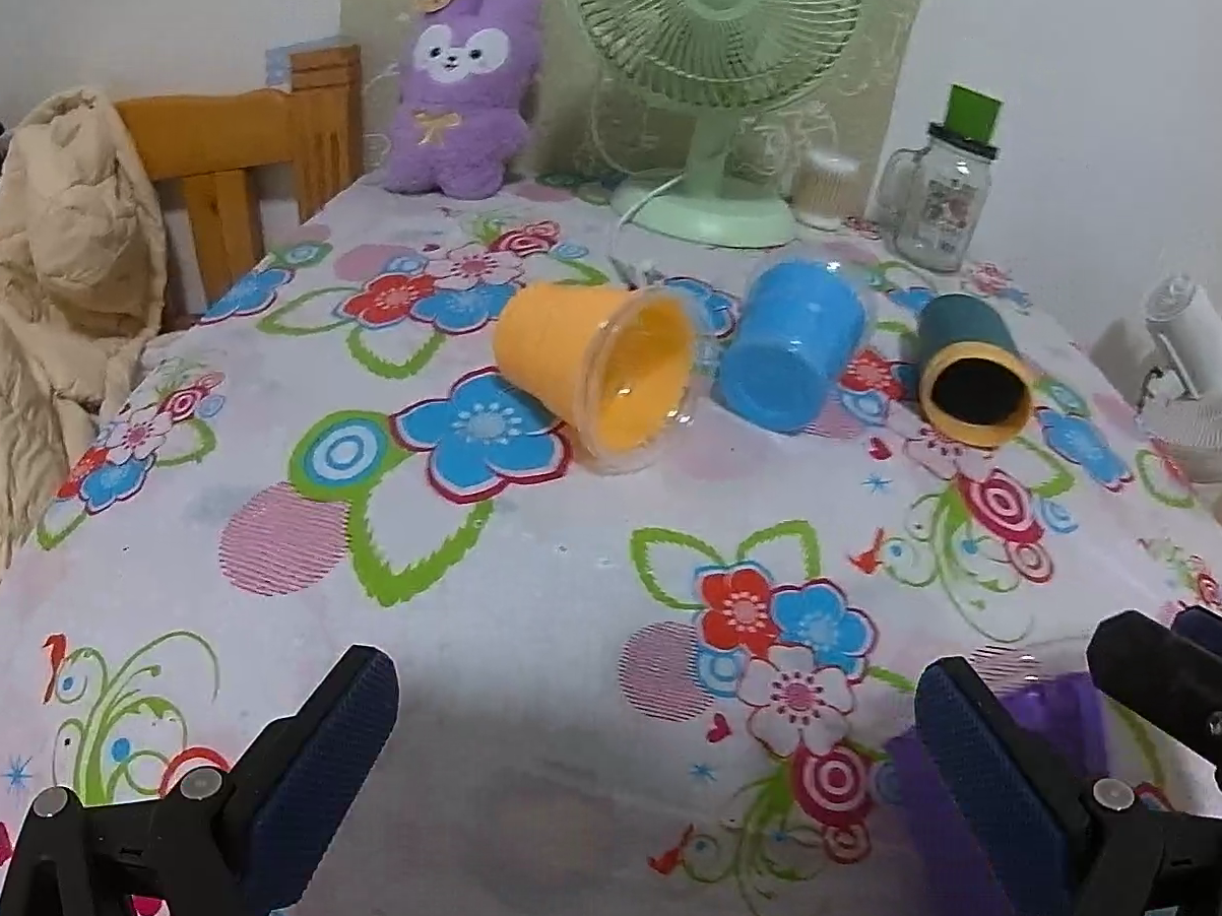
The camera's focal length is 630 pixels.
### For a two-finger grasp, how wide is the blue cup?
approximately 5.4 centimeters

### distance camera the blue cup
approximately 27.1 centimeters

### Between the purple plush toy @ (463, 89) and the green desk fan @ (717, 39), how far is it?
approximately 23.7 centimeters

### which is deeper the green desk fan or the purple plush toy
the purple plush toy

